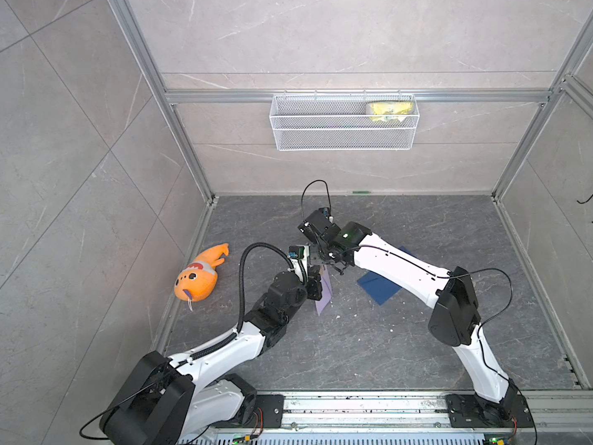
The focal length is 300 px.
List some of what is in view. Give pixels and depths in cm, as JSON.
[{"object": "orange fish plush toy", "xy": [195, 282], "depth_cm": 88.3}]
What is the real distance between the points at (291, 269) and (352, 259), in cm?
17.8
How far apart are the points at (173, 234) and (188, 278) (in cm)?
21.5
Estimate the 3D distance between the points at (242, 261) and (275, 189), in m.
0.665
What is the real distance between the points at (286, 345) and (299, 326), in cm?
6.0
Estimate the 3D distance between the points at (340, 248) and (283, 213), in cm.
60.7
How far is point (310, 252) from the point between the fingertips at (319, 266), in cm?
9.0
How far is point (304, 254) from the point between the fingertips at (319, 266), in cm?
12.1
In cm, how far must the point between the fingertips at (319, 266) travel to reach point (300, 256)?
13.5
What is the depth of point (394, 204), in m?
1.199
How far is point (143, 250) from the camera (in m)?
0.861
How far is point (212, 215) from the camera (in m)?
1.196
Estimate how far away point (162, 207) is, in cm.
96.1
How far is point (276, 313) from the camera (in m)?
0.648
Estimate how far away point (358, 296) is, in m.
0.950
